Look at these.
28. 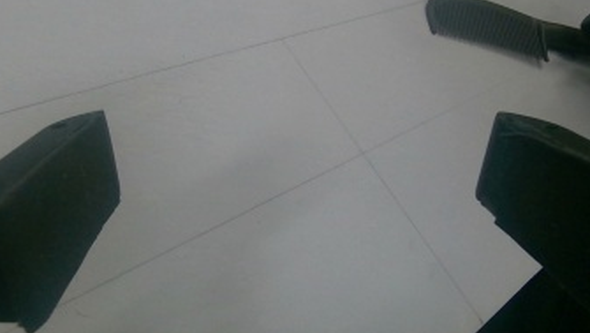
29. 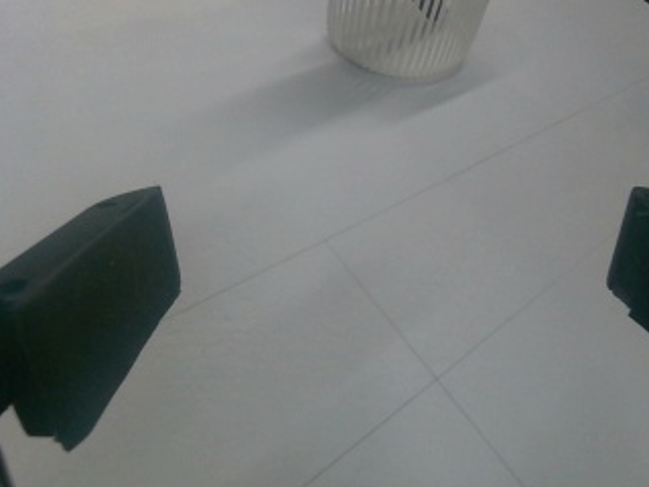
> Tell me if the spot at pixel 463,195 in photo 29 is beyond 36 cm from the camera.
nope
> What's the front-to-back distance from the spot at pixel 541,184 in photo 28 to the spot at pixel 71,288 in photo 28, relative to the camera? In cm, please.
6.7
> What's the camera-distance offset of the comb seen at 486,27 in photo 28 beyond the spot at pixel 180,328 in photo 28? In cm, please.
17.8
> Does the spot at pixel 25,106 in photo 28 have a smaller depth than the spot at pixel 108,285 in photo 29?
nope
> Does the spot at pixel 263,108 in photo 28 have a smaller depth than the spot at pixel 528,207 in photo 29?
yep
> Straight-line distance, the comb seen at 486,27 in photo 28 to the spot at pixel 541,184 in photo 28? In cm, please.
30.2
